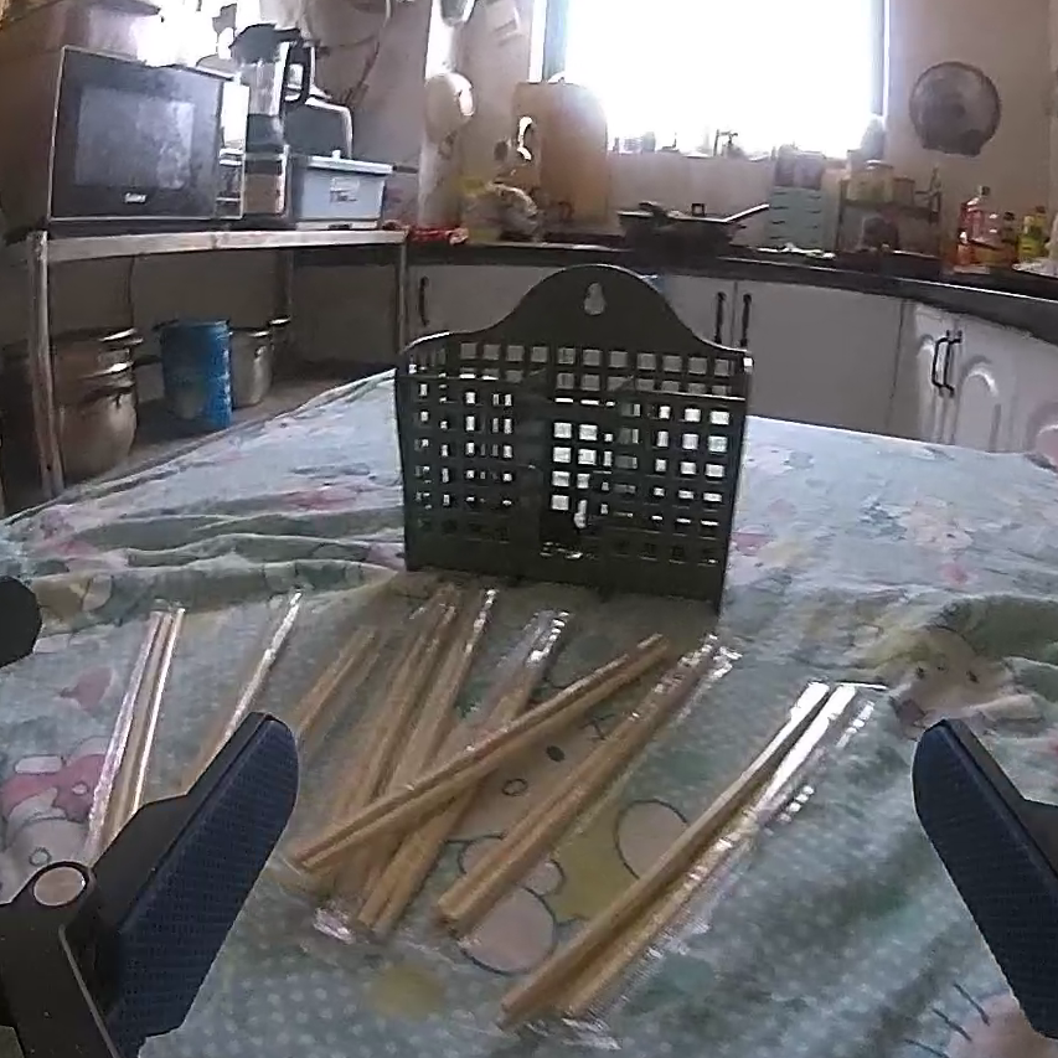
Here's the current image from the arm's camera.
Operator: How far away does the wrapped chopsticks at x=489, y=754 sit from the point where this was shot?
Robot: 25.5 centimetres.
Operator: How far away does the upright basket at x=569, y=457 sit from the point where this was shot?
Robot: 37.2 centimetres.
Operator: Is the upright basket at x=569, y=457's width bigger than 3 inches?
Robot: yes
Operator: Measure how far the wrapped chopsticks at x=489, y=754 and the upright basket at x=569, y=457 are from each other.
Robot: My estimate is 16.4 centimetres.
